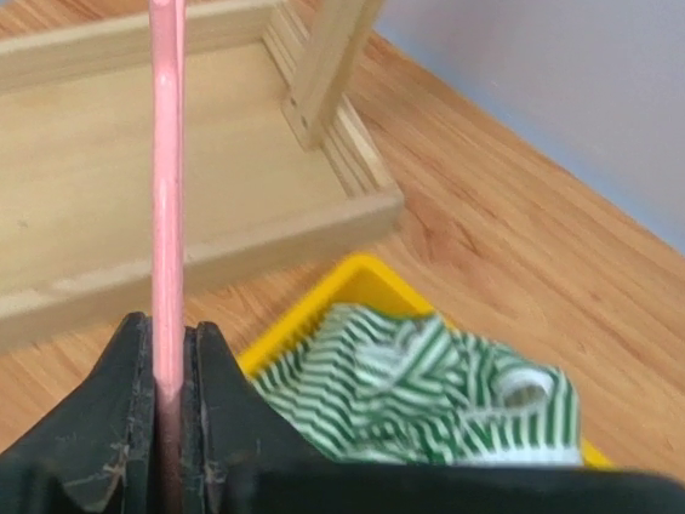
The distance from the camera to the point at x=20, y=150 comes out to 59 centimetres.
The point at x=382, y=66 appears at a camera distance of 76 centimetres.
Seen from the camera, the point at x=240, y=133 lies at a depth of 67 centimetres.
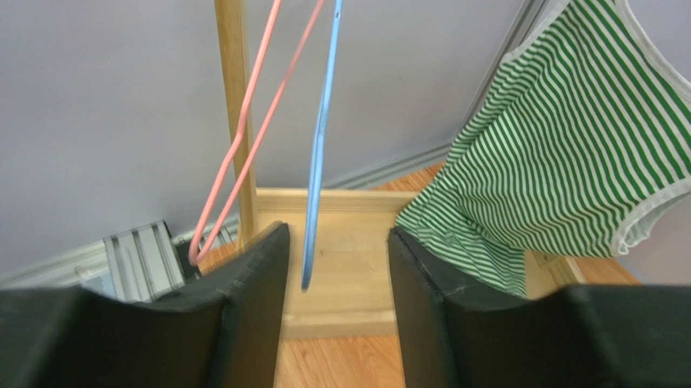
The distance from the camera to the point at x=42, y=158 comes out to 41 centimetres.
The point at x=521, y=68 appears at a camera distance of 50 centimetres.
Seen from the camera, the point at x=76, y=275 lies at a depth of 51 centimetres.
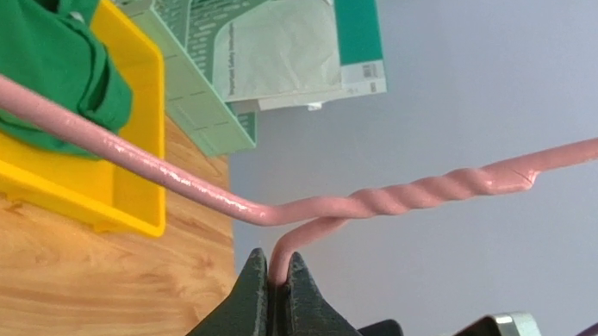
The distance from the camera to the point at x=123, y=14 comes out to 65 centimetres.
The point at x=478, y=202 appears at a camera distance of 92 centimetres.
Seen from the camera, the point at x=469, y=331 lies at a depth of 27 centimetres.
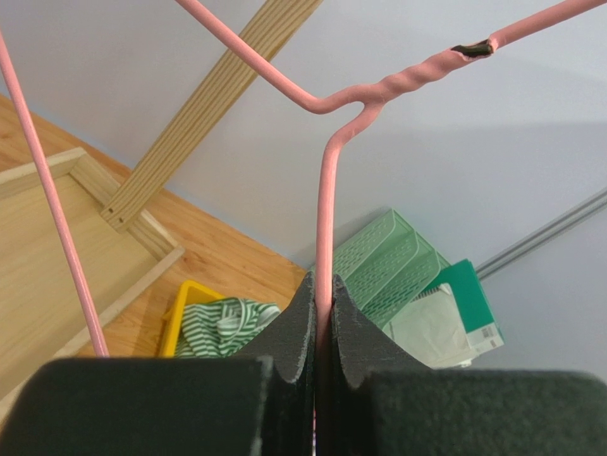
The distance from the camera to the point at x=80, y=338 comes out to 50 centimetres.
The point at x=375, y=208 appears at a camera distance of 93 centimetres.
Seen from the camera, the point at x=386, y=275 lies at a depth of 91 centimetres.
